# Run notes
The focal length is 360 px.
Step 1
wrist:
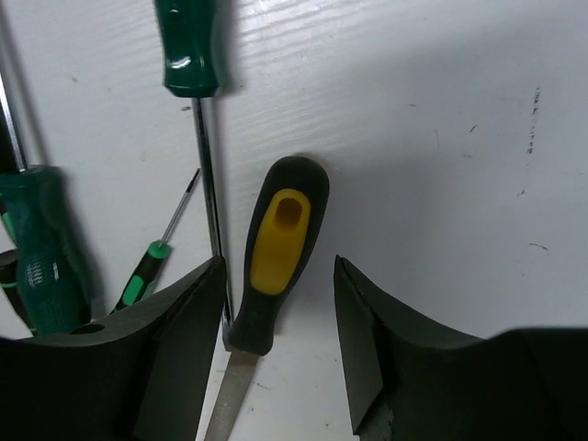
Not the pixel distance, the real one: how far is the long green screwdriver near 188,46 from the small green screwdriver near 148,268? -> Close to 112 millimeters.
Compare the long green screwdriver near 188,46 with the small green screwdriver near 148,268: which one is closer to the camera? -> The long green screwdriver, I think.
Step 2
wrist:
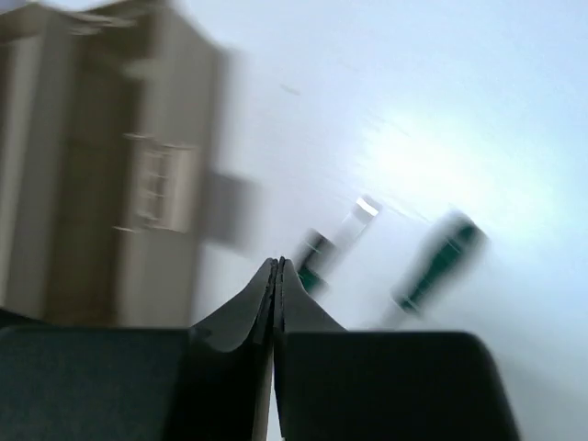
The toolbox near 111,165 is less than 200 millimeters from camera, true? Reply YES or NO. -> NO
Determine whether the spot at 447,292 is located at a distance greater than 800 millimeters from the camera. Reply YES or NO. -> NO
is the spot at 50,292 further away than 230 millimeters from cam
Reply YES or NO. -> YES
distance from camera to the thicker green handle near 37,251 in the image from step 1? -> I'd estimate 174 millimeters.
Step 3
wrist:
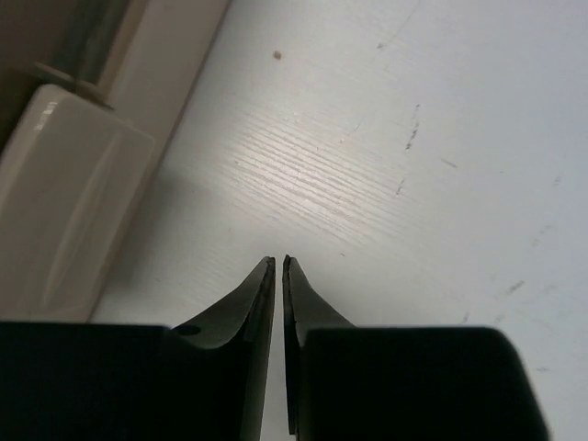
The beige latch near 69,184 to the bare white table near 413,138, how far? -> Roughly 209 millimeters.
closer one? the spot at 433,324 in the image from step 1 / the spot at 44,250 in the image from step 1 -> The spot at 433,324 in the image from step 1 is closer to the camera.
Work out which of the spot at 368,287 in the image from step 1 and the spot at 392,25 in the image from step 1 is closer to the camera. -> The spot at 368,287 in the image from step 1.
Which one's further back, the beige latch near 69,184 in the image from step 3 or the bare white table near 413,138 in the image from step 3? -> The bare white table is further.
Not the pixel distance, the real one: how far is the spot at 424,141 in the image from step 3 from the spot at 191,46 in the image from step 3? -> Around 168 millimeters.
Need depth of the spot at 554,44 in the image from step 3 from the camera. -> 245 millimeters from the camera.
